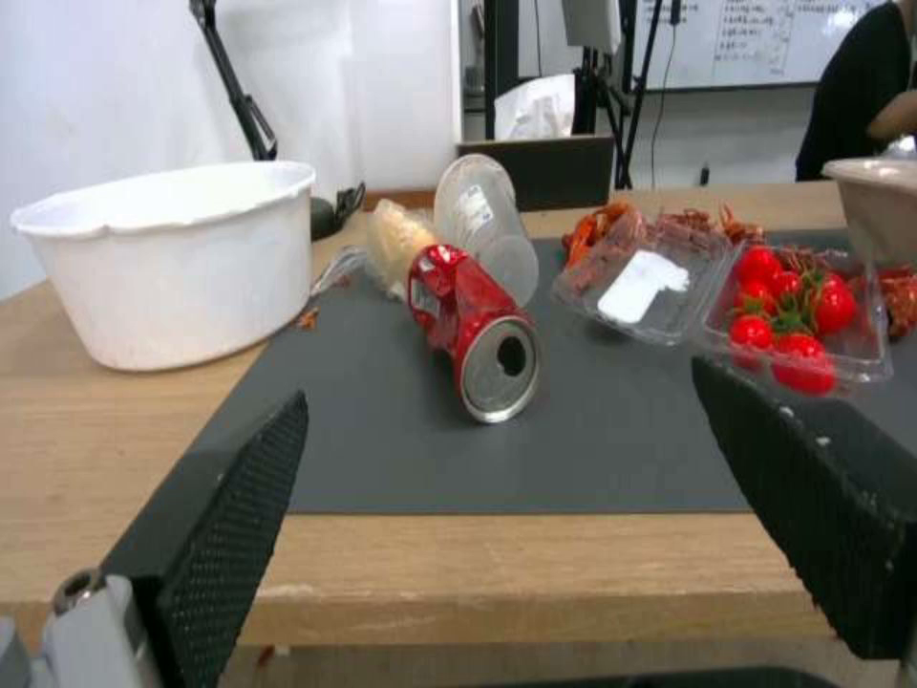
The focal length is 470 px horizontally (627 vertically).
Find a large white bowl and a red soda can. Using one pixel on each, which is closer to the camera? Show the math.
Large white bowl: at (177, 268), depth ≈ 32.8 cm
Red soda can: at (469, 318), depth ≈ 27.2 cm
Depths: 27.2 < 32.8
Closer: red soda can
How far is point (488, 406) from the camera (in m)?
0.280
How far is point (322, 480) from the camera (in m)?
0.255
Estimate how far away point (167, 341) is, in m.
0.350
